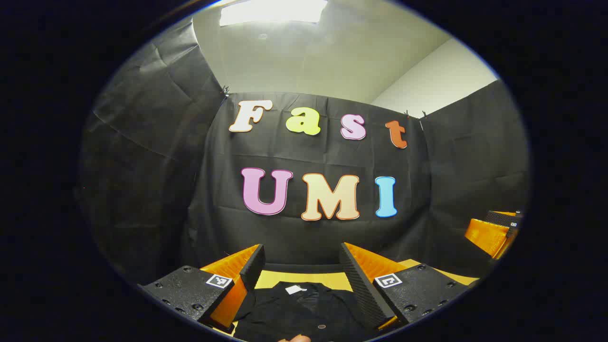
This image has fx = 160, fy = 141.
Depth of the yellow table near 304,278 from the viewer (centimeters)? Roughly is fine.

53 cm.

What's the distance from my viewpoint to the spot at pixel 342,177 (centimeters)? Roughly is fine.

82 cm.

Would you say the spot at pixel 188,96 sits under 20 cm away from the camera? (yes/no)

No.

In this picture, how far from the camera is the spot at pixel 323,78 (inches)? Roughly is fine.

74 in.

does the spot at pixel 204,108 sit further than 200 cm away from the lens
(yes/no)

No.

